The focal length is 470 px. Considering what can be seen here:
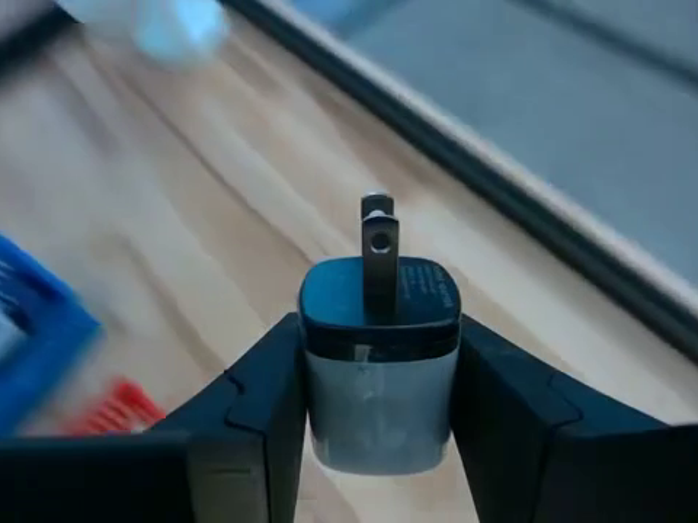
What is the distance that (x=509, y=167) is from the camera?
361 mm

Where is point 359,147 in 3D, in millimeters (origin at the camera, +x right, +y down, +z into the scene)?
(9, -99, 410)

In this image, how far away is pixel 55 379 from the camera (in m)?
0.349

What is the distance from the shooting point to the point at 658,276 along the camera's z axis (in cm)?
30.5

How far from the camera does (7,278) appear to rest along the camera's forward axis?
380 mm

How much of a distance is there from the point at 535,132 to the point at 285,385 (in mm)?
1556

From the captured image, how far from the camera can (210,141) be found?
44.3 cm

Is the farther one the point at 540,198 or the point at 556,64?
the point at 556,64

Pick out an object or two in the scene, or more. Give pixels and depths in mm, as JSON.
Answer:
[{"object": "charger", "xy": [381, 356], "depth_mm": 81}]

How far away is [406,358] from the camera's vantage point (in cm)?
8.1

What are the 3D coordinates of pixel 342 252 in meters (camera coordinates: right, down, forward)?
(-0.005, -0.007, 0.370)

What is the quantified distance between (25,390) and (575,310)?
1.254ft

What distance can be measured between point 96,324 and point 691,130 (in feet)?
5.280

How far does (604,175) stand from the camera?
1356 millimetres

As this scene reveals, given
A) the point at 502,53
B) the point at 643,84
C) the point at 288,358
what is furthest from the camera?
the point at 502,53

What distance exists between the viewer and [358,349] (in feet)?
0.265

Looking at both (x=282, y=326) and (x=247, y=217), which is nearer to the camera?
(x=282, y=326)
